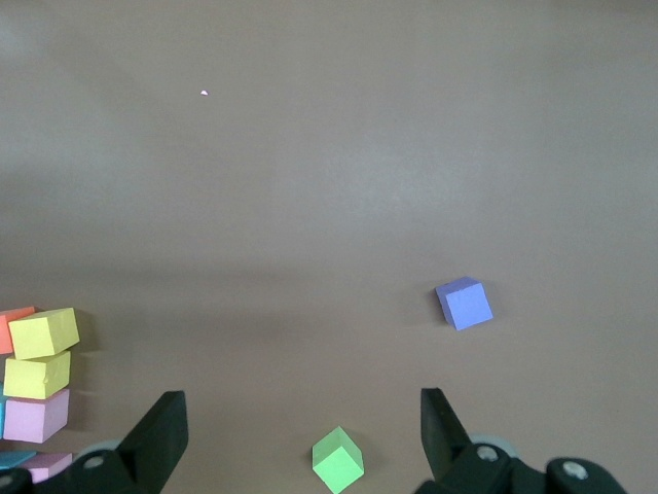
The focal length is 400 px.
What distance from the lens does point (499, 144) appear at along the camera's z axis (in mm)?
640

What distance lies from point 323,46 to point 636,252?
0.615m

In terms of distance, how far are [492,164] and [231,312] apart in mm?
492

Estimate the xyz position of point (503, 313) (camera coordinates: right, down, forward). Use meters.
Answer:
(0.288, 0.108, 0.664)

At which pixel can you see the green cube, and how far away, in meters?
(337, 460), 0.620 meters

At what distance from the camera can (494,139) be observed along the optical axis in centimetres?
63.9

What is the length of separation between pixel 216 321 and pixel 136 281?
148mm

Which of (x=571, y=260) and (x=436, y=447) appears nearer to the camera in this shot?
(x=436, y=447)

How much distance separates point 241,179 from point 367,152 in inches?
8.20

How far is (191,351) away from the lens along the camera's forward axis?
666 millimetres

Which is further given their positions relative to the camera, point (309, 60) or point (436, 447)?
point (309, 60)

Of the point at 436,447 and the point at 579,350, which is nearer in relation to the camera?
the point at 436,447

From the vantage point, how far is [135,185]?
2.109ft

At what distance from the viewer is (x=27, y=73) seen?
2.058 feet

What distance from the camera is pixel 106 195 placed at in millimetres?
644

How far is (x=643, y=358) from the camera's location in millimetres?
671

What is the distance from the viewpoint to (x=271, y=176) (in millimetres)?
643

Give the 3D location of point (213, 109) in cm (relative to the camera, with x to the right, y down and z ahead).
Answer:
(-18.8, -22.2, 63.3)
